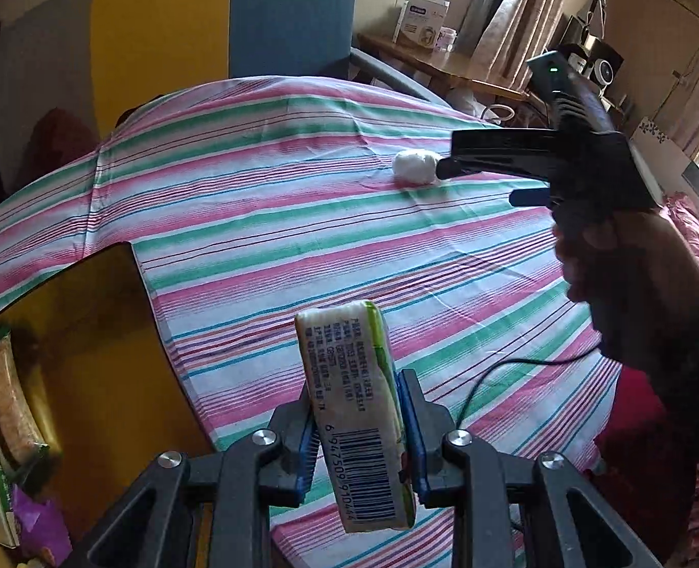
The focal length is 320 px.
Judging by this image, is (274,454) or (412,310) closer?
(274,454)

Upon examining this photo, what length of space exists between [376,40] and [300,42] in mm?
383

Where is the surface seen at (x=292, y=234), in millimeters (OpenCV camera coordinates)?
(-52, -45, 281)

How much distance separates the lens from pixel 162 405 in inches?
6.68

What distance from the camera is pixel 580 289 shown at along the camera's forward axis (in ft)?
0.52

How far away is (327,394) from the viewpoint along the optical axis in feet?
0.29

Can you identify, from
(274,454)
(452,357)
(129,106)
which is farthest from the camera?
(129,106)

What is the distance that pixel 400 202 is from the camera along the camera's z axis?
1.121 ft

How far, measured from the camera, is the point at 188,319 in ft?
0.69

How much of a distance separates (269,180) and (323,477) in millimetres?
286

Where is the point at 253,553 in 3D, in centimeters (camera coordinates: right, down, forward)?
(-1.8, 4.9, 4.0)

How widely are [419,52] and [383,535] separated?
1.26m

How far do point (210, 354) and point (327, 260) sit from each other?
0.12m

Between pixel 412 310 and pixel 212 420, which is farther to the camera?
pixel 412 310

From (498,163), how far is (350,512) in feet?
0.65

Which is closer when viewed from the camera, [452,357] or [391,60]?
[452,357]

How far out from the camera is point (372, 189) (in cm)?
34.6

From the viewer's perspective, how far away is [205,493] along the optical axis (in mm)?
61

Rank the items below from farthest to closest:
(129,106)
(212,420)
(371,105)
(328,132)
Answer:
(129,106)
(371,105)
(328,132)
(212,420)

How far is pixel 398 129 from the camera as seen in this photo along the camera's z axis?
1.455ft

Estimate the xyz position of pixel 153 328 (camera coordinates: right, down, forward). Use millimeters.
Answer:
(-144, 32, 198)

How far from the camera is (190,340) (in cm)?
20.1

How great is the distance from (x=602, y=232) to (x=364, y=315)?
0.16 metres
